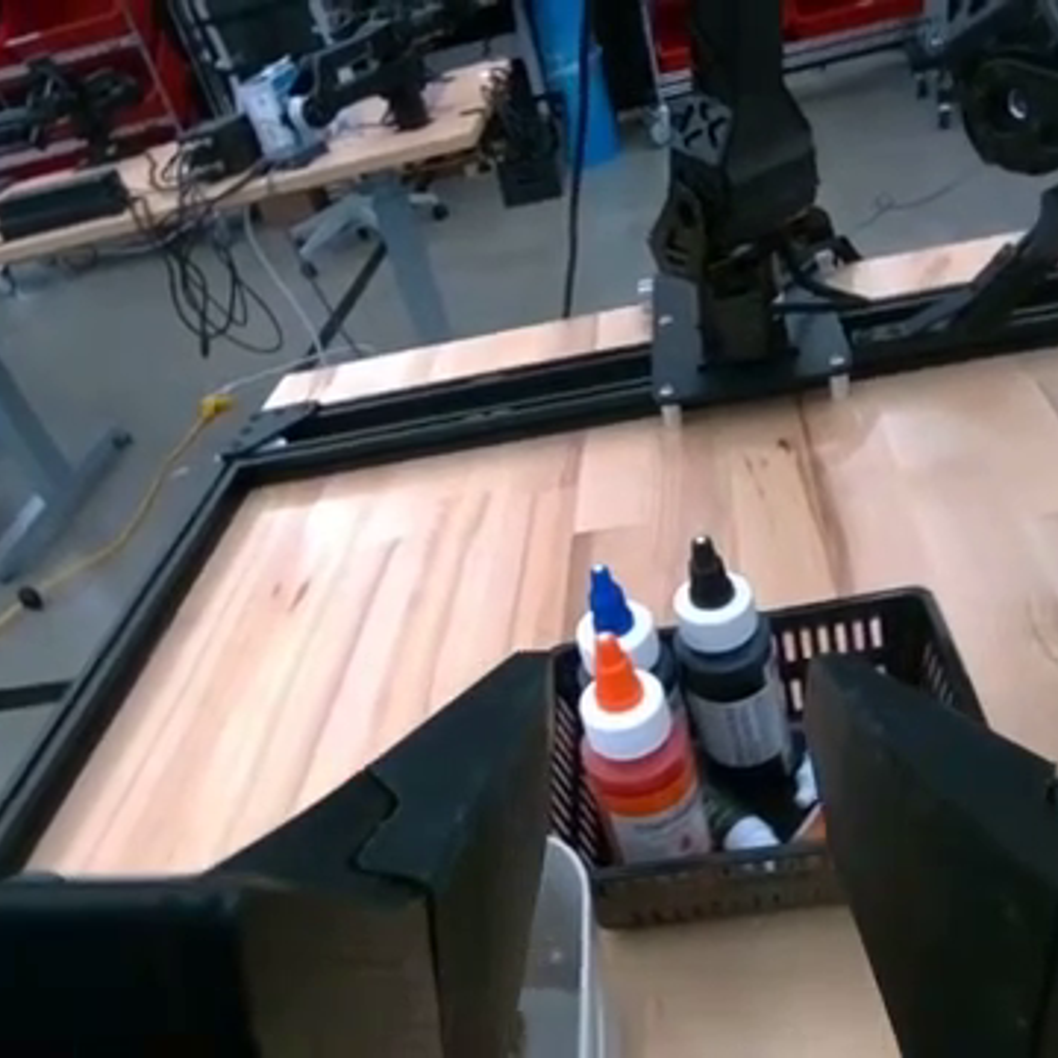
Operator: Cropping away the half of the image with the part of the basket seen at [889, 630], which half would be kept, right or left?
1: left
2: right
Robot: 1: left
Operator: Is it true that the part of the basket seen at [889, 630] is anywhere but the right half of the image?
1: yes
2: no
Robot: 2: no
